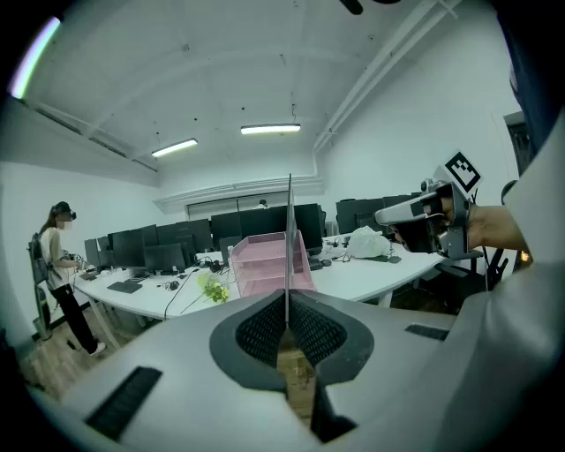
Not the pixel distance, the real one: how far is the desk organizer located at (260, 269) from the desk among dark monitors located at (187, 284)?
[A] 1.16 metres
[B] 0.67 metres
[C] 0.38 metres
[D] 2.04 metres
B
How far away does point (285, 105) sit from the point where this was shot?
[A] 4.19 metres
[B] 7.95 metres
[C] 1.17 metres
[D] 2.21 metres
D
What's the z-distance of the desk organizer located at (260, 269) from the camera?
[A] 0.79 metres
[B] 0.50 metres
B
